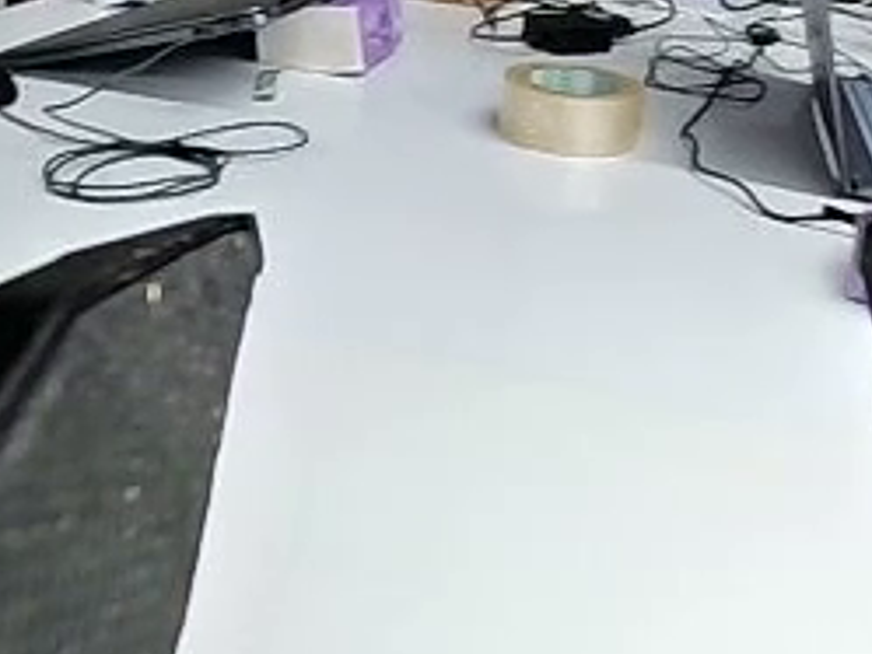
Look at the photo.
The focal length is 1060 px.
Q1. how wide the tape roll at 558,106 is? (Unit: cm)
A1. My estimate is 10.4 cm.

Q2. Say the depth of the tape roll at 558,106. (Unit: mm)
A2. 766 mm from the camera.

